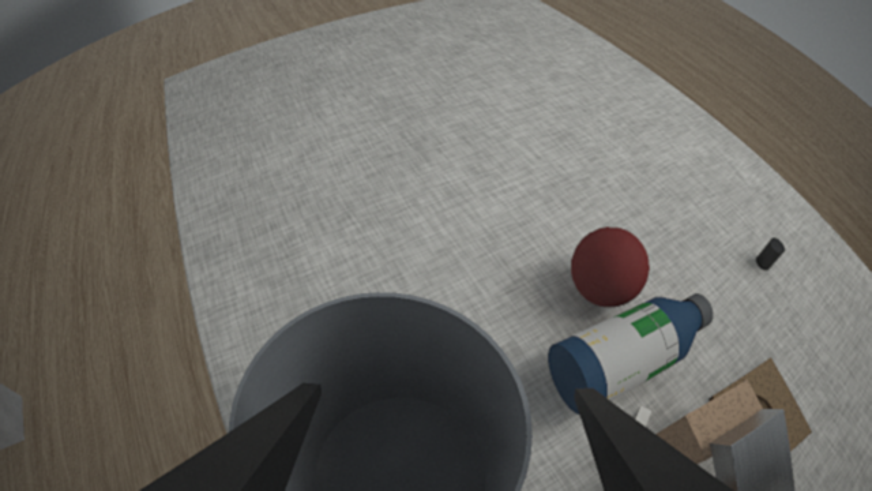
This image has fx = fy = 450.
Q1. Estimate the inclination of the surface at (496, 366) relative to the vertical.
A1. 0°

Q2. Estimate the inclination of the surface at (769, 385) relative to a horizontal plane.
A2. 0°

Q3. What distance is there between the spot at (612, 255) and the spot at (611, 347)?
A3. 7.3 centimetres

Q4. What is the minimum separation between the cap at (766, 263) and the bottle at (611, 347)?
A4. 13.4 centimetres

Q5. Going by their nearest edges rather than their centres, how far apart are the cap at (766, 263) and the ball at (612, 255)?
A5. 16.5 centimetres

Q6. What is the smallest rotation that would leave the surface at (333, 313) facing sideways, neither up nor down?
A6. 0°

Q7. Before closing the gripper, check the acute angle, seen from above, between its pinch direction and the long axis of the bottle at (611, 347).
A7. 24°

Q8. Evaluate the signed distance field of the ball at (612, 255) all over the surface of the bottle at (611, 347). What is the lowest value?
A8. 0.6 centimetres

